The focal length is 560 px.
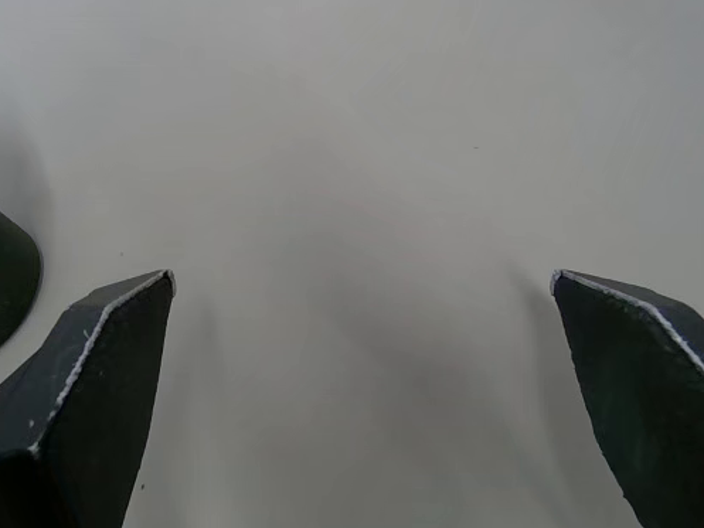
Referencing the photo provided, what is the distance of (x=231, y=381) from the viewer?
0.116 meters

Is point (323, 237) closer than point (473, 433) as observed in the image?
No

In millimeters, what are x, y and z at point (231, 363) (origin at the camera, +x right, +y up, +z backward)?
(-26, -21, -119)

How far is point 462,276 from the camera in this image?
0.121 metres

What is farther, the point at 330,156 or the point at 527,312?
the point at 330,156

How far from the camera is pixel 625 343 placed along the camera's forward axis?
80mm

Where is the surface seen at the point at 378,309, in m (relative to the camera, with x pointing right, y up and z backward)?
(0.006, -0.010, -0.120)

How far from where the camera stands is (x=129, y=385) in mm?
76

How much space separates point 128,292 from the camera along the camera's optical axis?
0.080 m

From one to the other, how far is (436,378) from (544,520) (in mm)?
30

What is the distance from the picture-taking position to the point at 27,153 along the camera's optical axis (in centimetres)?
16.8

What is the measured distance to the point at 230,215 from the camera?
140mm

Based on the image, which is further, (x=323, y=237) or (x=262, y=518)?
(x=323, y=237)

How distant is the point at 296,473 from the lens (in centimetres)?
10.5

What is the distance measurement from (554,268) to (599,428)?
1.60 inches

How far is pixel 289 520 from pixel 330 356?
0.105ft

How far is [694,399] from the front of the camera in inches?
2.62

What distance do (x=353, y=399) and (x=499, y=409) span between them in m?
0.028

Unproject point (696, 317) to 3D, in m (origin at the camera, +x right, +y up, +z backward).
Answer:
(0.044, -0.007, -0.074)

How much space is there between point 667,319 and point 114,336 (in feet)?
0.236

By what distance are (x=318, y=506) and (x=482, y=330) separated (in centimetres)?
4.6
